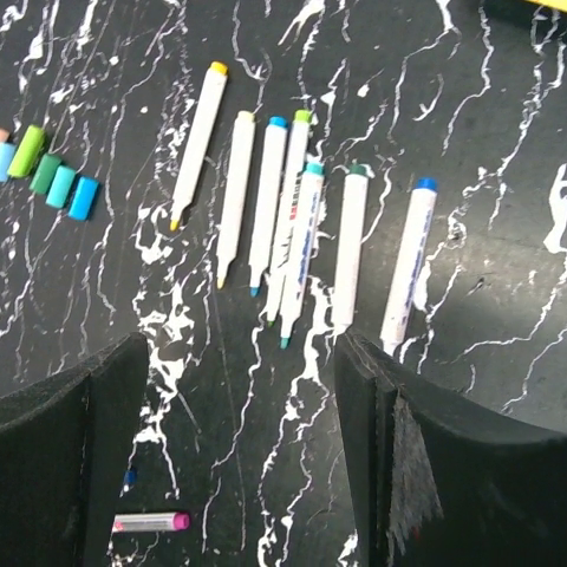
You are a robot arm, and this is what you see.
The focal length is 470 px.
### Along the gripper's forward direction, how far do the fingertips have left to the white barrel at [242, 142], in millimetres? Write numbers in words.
one hundred seventy-six millimetres

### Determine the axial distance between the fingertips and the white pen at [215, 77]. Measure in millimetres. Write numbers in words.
two hundred thirteen millimetres

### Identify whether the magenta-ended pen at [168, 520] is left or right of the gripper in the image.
left

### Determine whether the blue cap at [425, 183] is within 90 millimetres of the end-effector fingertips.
no

